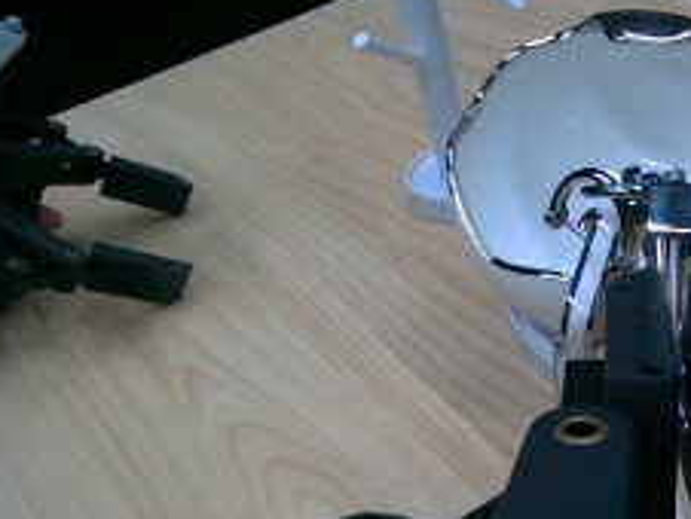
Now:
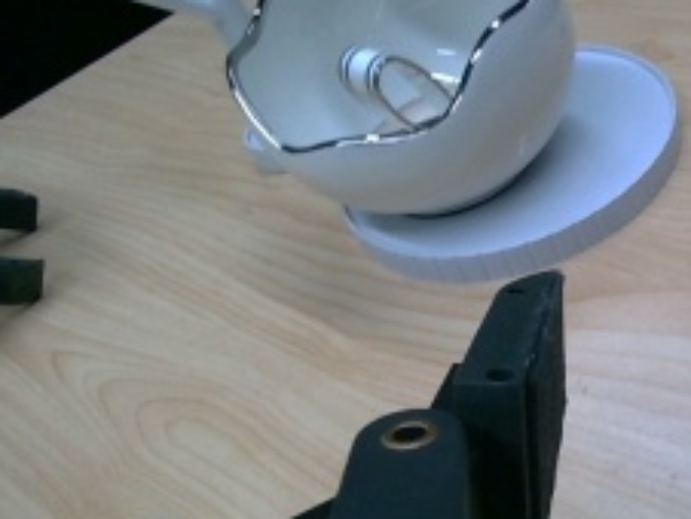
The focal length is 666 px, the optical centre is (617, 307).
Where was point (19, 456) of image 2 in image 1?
[144, 486]
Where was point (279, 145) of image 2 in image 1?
[487, 253]
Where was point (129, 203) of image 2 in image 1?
[277, 210]
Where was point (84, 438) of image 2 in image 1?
[209, 484]
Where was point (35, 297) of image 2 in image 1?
[174, 298]
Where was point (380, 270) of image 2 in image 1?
[533, 375]
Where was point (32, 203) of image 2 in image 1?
[186, 189]
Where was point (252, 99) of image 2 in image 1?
[464, 191]
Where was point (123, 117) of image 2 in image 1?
[279, 106]
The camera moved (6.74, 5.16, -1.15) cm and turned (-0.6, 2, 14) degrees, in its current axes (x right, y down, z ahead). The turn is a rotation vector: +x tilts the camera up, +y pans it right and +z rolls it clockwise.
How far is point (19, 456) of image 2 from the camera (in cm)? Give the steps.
In image 1: (144, 486)
Lens distortion: small
Corrected for the turn = (144, 486) rotated by (0.6, -2, -14) degrees = (169, 597)
Disparity in x = 169 - 19 = 150 px
Pixels from centre = 169 - 617 = -448 px
Depth = (focal length * move right - pixels from centre * move ahead) / disparity = (666 * 6.74 - (-448) * (-1.15)) / 150 = (4488.84 - 515.2) / 150 = 3973.64 / 150 = 26.5 cm
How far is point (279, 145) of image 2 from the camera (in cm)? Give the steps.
In image 1: (487, 253)
Lens distortion: small
Corrected for the turn = (487, 253) rotated by (0.6, -2, -14) degrees = (453, 282)
Disparity in x = 453 - 279 = 174 px
Pixels from centre = 453 - 617 = -164 px
Depth = (focal length * move right - pixels from centre * move ahead) / disparity = (666 * 6.74 - (-164) * (-1.15)) / 174 = (4488.84 - 188.6) / 174 = 4300.24 / 174 = 24.7 cm
